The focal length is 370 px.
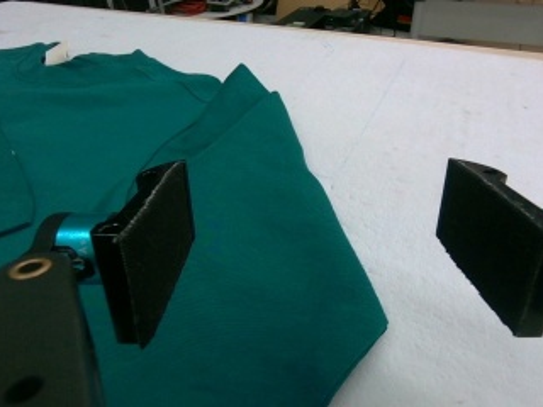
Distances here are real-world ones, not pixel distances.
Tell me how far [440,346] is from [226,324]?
0.08 meters

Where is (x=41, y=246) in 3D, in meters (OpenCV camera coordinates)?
(-0.049, 0.009, 0.080)

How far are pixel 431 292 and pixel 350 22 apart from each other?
1675 mm

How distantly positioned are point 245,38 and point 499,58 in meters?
0.26

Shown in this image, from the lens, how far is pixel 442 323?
13.9 centimetres

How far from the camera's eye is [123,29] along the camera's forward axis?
1.527 feet

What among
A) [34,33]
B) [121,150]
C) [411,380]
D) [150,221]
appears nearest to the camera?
[150,221]

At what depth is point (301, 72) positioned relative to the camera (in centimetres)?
33.2

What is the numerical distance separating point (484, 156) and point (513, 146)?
0.081 ft

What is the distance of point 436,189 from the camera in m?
0.20

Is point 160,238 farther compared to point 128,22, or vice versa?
point 128,22

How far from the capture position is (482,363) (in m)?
0.13

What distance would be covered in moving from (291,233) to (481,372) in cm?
9.2

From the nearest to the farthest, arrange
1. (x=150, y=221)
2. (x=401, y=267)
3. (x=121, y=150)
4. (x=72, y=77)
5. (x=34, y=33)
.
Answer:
(x=150, y=221)
(x=401, y=267)
(x=121, y=150)
(x=72, y=77)
(x=34, y=33)

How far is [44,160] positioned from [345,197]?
7.41 inches

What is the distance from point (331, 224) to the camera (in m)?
0.17

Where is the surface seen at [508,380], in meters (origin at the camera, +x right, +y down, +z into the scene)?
(0.080, 0.060, 0.121)

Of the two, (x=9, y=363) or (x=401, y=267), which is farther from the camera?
(x=401, y=267)

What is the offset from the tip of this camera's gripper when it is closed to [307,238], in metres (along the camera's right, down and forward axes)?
(0.003, 0.009, 0.056)

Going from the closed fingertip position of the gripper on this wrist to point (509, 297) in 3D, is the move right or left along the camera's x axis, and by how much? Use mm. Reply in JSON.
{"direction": "right", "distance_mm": 40}

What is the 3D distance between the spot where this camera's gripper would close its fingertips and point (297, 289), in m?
0.05

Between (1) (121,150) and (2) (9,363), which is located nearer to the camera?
(2) (9,363)

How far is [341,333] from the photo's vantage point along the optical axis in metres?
0.14

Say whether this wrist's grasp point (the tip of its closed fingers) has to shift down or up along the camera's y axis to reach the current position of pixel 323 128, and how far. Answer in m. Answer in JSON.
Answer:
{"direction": "up", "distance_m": 0.059}

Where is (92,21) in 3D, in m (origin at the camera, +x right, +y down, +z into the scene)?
(-0.242, -0.247, 0.506)

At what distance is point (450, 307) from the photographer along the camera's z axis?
144 millimetres

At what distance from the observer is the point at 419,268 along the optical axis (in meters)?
0.16
